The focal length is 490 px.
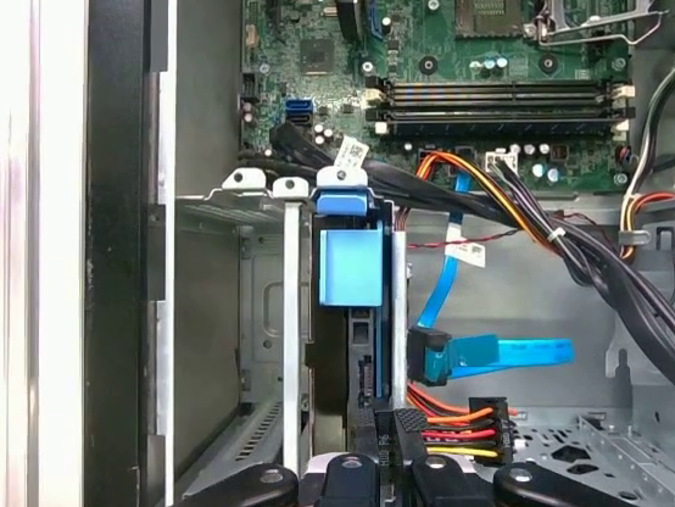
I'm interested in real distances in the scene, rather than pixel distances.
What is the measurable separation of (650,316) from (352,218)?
0.440ft

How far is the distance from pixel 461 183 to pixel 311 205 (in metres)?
0.121

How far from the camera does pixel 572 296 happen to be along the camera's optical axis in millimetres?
311

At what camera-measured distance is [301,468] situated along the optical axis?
0.565 feet

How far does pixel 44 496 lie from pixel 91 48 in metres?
0.329

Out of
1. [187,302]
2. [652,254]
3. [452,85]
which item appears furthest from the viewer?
[452,85]

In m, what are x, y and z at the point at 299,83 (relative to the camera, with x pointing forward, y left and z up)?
(0.309, 0.024, 0.109)

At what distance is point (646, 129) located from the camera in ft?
0.935

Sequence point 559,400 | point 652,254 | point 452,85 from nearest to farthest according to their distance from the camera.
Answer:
point 652,254, point 452,85, point 559,400

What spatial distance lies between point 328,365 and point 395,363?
0.080 ft

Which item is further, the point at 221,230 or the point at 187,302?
the point at 221,230

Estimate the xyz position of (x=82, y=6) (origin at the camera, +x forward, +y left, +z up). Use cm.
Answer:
(34.3, 18.1, 17.5)

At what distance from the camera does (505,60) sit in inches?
11.44

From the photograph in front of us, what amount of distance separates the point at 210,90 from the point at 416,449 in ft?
0.670

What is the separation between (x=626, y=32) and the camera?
0.913 ft

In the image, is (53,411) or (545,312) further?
(53,411)

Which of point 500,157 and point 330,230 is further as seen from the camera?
point 500,157

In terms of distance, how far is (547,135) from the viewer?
11.47 inches

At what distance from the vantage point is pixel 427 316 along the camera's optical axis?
250 millimetres

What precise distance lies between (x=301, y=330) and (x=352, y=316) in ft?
0.065

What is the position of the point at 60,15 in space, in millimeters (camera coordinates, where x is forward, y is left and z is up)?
(344, 197, 170)

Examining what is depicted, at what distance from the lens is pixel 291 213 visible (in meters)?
0.171

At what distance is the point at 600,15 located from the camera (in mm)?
291
